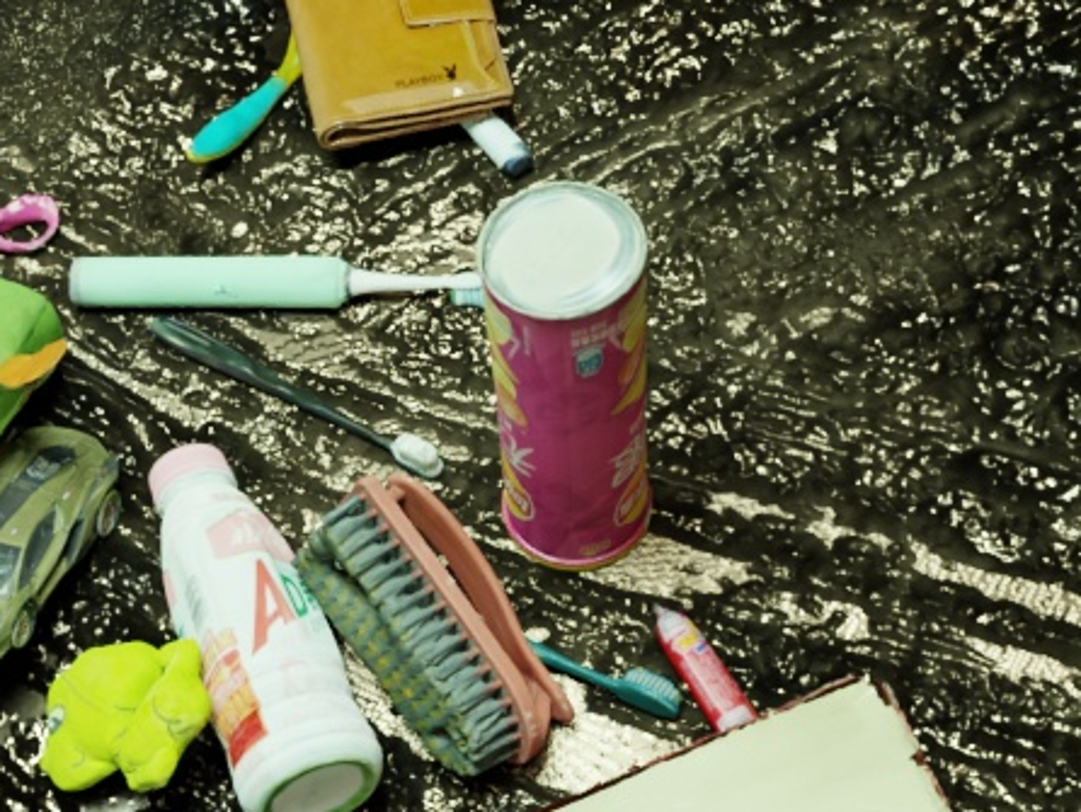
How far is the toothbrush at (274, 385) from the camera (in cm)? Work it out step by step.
Opposite edges: (145, 320), (444, 469)
True size across the view ≈ 16.9 cm
Apparent size = √((444 − 145)² + (469 − 320)²) = 334 px
Focal length ≈ 2220 px
Depth = focal length × true size ÷ apparent size = 2220 × 16.9 ÷ 334 = 112.3 cm
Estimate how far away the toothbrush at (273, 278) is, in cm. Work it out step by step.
Opposite edges: (67, 281), (481, 281)
True size across the view ≈ 21.5 cm
Apparent size = 481 − 67 = 414 px
Depth = focal length × true size ÷ apparent size = 2220 × 21.5 ÷ 414 = 115.3 cm
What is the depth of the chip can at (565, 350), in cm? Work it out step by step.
Opposite edges: (561, 181), (568, 569)
True size across the view ≈ 17.2 cm
Apparent size = √((568 − 561)² + (569 − 181)²) = 388 px
Depth = focal length × true size ÷ apparent size = 2220 × 17.2 ÷ 388 = 98.4 cm
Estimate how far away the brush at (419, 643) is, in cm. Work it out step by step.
Opposite edges: (343, 500), (533, 761)
True size across the view ≈ 14.7 cm
Apparent size = √((533 − 343)² + (761 − 500)²) = 323 px
Depth = focal length × true size ÷ apparent size = 2220 × 14.7 ÷ 323 = 101.0 cm
